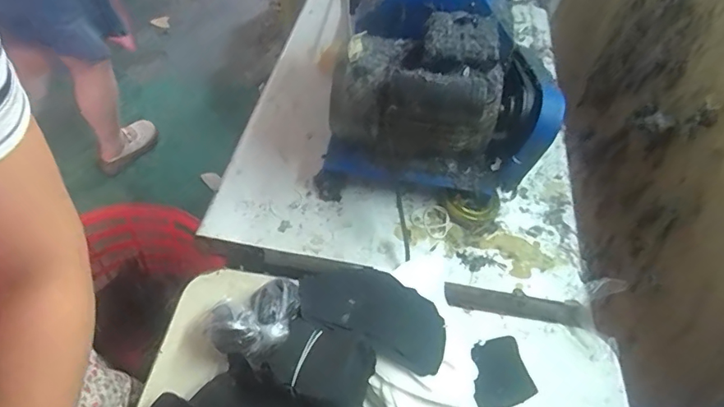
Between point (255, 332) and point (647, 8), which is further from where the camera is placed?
point (647, 8)

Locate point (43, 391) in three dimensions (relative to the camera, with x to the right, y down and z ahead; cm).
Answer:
(-23.3, 13.8, 35.4)

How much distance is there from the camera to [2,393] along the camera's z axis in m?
0.34

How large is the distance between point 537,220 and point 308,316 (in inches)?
13.89

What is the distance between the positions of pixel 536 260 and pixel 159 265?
3.276 feet

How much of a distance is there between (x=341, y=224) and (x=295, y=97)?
0.912ft

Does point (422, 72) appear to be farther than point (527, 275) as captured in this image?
No

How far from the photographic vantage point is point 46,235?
1.151ft

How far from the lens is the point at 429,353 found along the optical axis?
0.55 m

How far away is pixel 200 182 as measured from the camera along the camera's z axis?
5.534ft

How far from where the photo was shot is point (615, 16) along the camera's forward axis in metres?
1.15

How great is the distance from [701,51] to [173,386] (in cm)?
92.5

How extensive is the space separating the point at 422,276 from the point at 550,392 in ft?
0.63

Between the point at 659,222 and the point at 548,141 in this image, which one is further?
the point at 659,222

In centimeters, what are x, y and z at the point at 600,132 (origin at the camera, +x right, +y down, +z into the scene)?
(55.8, -16.6, 118.5)

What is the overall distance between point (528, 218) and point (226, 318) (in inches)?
16.84

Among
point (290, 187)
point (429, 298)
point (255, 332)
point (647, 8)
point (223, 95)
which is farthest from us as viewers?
point (223, 95)

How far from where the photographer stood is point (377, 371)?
0.53m

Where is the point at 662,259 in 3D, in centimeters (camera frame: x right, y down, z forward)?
(52.4, 9.8, 88.8)

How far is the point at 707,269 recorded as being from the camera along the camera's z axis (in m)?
0.78

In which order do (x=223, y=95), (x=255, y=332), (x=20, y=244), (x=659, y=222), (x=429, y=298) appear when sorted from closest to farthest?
(x=20, y=244)
(x=255, y=332)
(x=429, y=298)
(x=659, y=222)
(x=223, y=95)

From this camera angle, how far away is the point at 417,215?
27.50 inches

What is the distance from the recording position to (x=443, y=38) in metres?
0.58
